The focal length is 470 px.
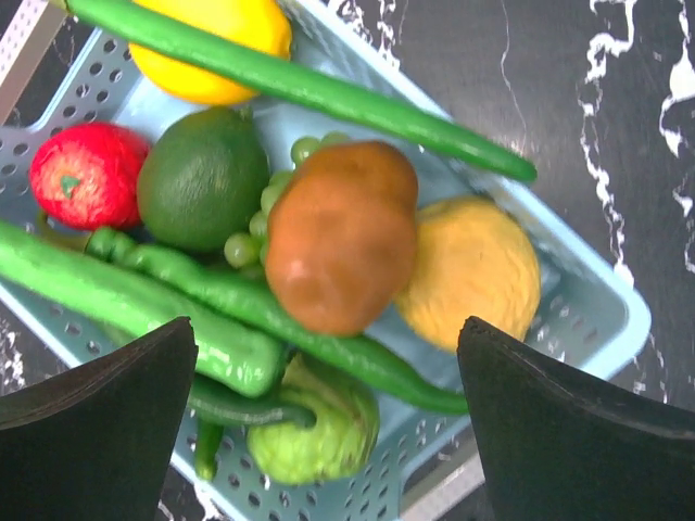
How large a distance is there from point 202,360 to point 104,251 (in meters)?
0.081

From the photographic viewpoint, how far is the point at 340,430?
23.4 cm

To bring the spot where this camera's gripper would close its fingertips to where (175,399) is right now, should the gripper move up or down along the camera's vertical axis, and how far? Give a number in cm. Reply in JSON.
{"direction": "down", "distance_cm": 1.8}

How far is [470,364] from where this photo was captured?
0.449 ft

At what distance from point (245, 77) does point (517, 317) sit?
0.524 feet

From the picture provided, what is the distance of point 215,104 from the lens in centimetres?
24.7

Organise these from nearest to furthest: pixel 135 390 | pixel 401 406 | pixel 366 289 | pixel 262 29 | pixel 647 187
1. pixel 135 390
2. pixel 366 289
3. pixel 262 29
4. pixel 647 187
5. pixel 401 406

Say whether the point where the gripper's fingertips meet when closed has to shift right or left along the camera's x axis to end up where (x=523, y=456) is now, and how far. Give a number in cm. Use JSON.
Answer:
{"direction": "right", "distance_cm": 4.5}

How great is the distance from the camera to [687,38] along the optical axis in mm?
242

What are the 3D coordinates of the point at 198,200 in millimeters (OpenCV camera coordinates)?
(-75, -30, 234)

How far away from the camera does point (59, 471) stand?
0.240 feet

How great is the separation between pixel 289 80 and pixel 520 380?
0.146 metres

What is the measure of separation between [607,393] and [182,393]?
108 mm

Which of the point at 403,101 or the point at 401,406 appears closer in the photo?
the point at 403,101

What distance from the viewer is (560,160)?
0.261m

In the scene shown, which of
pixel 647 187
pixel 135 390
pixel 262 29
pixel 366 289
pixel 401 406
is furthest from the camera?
pixel 401 406

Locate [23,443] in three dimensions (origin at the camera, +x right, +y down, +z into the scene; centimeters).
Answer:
(-4.6, 2.6, 6.4)

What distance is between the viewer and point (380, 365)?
221mm

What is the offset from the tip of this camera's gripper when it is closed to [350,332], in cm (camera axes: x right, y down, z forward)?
(0.8, 1.0, 4.8)

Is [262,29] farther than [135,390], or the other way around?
[262,29]

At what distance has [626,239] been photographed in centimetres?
26.2

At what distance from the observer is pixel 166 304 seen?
226 mm

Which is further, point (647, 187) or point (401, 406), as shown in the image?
point (401, 406)

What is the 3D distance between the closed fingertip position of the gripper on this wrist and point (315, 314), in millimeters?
43

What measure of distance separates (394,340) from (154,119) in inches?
8.02

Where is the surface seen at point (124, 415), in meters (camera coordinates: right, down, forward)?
(-0.047, 0.032, 0.096)

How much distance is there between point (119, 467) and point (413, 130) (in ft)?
0.478
